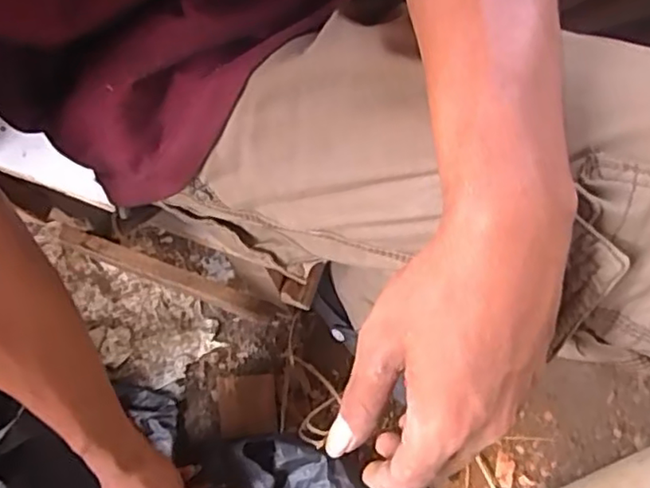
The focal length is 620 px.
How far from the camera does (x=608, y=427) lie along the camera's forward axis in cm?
66.0

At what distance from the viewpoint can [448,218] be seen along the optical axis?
24.8 cm

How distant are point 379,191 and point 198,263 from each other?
0.43m

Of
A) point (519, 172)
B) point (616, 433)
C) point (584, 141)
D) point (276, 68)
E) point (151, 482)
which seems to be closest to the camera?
point (519, 172)

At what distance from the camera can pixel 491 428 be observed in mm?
256

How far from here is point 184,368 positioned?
26.22 inches

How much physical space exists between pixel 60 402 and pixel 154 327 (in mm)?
233

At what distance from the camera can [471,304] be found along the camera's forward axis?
9.47 inches

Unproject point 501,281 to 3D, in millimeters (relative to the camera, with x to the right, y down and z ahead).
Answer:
(68, 15, 239)

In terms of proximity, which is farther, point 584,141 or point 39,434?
point 39,434

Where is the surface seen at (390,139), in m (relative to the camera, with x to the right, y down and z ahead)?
(0.032, -0.051, 0.302)

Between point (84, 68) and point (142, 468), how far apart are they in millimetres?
346

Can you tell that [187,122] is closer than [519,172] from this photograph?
No

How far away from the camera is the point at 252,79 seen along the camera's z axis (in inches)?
12.31

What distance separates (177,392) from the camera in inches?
25.79

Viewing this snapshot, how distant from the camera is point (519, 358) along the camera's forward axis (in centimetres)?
24.9

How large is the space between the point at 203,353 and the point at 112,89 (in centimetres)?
41.0

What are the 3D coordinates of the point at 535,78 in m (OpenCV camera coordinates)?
(0.086, -0.067, 0.251)

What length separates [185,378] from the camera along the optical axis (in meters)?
0.66

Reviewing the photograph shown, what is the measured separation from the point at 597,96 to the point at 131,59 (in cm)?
22.3

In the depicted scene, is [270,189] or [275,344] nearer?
[270,189]

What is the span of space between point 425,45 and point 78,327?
0.34 meters

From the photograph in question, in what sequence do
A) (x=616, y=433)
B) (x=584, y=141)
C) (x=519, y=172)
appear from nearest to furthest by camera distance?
1. (x=519, y=172)
2. (x=584, y=141)
3. (x=616, y=433)
